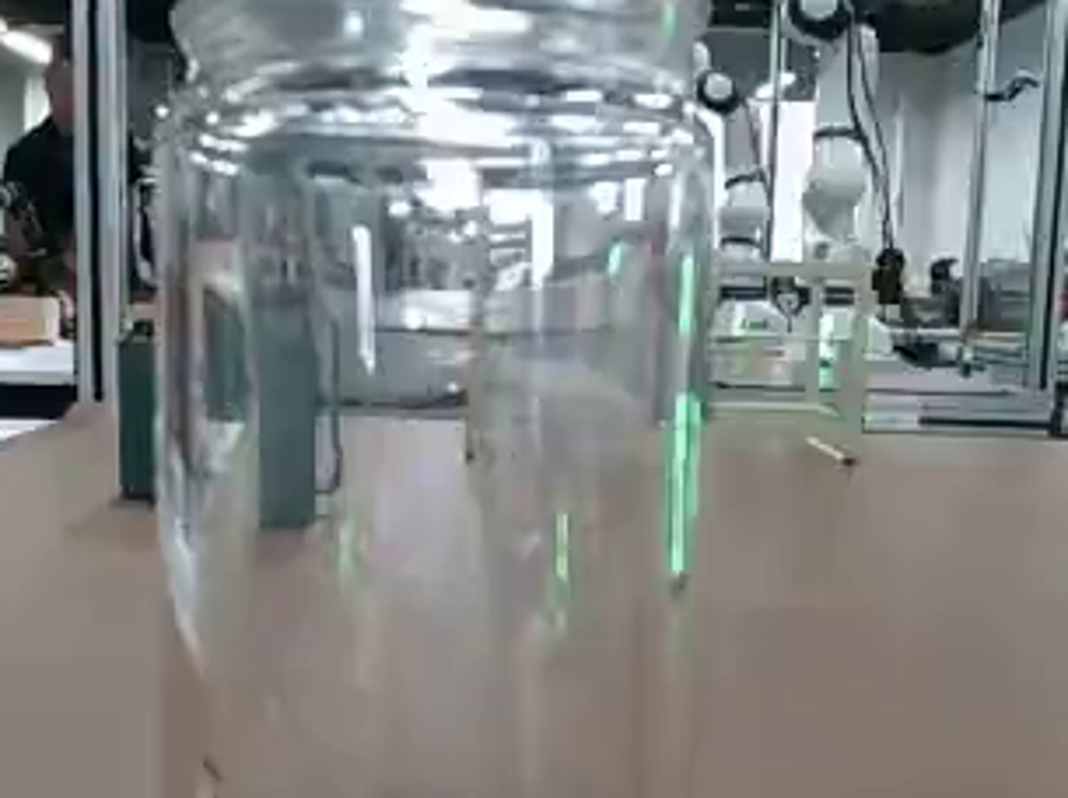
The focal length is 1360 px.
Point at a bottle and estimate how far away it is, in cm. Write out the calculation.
Pixel: (435, 187)
Endpoints: (172, 608), (673, 611)
Apparent size = √((673 - 172)² + (611 - 608)²) = 501 px
Real size ≈ 4.1 cm
Distance = focal length × real size / apparent size = 1360 × 4.1 / 501 = 11.1 cm
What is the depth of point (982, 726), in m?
0.436
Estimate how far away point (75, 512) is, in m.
0.786
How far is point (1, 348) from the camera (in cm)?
253.4
